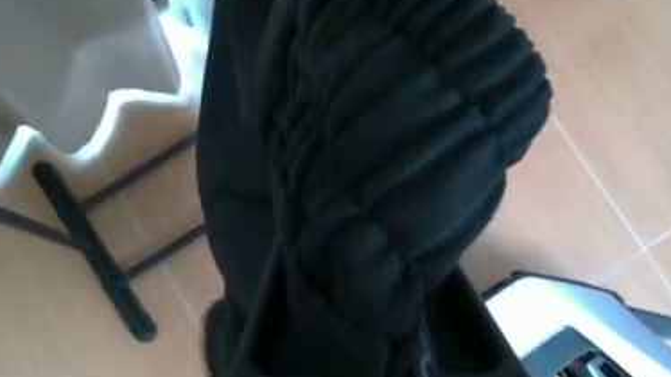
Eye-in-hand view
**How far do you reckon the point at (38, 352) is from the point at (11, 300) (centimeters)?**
11.4

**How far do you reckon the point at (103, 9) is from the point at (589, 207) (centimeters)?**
96.2

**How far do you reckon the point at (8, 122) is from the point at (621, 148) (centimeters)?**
119.3

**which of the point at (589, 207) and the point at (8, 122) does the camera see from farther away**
point at (589, 207)

